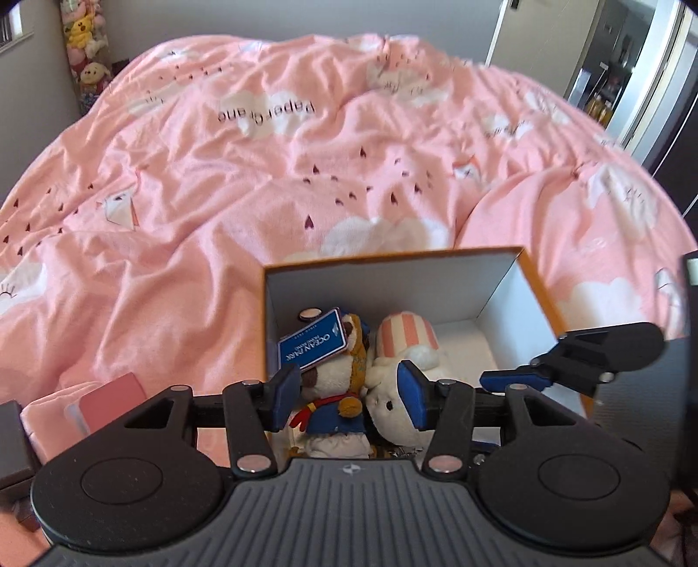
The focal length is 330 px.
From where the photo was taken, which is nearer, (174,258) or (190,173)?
(174,258)

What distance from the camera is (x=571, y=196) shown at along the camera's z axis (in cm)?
39.3

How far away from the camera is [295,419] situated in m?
0.228

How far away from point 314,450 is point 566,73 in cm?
268.5

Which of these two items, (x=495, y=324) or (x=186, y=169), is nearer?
(x=495, y=324)

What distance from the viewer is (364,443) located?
0.223 m

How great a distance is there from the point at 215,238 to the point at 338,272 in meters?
0.153

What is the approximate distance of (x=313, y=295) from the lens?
258 mm

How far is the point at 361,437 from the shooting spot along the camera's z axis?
0.223m

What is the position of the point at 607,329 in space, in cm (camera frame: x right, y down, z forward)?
(16.4, 2.4, 15.9)

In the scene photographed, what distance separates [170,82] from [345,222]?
0.668 m

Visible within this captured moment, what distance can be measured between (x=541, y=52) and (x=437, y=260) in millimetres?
2303

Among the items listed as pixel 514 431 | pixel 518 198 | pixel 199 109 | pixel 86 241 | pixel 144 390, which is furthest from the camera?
pixel 199 109

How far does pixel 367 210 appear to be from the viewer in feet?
1.211

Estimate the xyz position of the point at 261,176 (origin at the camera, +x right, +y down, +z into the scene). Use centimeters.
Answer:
(-11.7, -15.1, 39.9)

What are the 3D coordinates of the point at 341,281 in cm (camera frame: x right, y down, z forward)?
(-0.6, -0.8, 25.0)

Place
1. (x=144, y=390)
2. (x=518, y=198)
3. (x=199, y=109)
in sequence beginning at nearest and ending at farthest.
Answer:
(x=144, y=390)
(x=518, y=198)
(x=199, y=109)

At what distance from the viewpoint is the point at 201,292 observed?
0.284 meters

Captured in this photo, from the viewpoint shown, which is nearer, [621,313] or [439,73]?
[621,313]

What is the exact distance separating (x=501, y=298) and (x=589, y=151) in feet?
2.116

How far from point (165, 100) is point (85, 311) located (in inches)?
21.08

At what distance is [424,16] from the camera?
53.32 inches

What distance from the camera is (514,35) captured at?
1.358m
